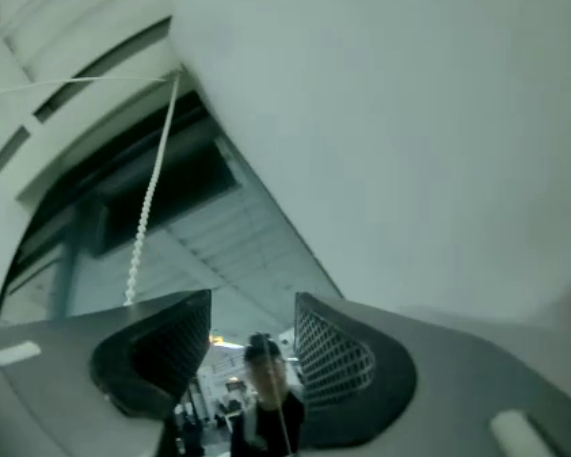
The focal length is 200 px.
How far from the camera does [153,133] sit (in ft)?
2.648

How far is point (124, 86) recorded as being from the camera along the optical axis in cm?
58.5

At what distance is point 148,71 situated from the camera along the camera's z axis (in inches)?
23.43

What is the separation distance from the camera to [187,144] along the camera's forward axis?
2.946ft

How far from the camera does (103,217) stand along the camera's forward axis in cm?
80.5

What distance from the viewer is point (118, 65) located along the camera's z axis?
523mm

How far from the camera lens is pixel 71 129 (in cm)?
57.0

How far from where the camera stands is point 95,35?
42.4 cm
